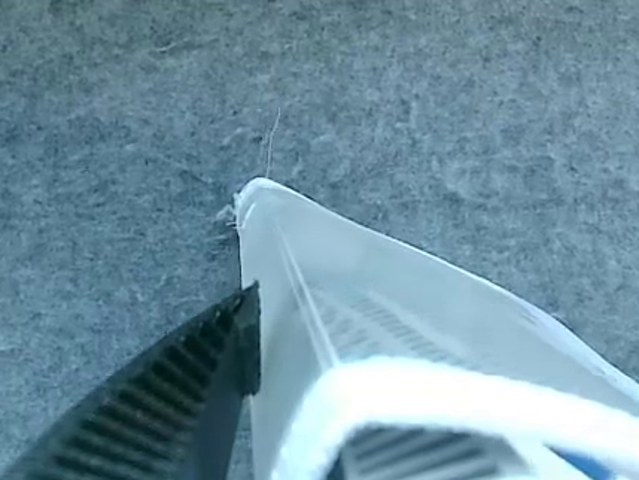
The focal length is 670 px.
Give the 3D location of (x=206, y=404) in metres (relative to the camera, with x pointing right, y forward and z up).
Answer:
(-0.017, 0.103, -0.025)

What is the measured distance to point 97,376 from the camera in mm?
276

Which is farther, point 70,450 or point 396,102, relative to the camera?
point 396,102

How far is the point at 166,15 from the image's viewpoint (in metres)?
0.272

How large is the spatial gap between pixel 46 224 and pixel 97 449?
203 millimetres

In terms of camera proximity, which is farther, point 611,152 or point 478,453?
point 611,152

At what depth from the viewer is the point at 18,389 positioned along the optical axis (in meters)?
0.274

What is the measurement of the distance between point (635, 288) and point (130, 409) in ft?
0.813

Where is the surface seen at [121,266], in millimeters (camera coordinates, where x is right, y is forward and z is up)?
(-82, 274, -11)

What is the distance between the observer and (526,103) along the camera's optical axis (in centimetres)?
28.3

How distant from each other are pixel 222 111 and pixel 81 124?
59 mm

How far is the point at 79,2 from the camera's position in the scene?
269 millimetres

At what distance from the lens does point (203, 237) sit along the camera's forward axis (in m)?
0.275

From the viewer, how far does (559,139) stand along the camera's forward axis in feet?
0.933

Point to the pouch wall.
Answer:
(399,297)

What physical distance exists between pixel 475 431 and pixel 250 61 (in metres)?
0.212

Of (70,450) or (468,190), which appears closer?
(70,450)

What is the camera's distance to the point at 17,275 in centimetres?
27.2
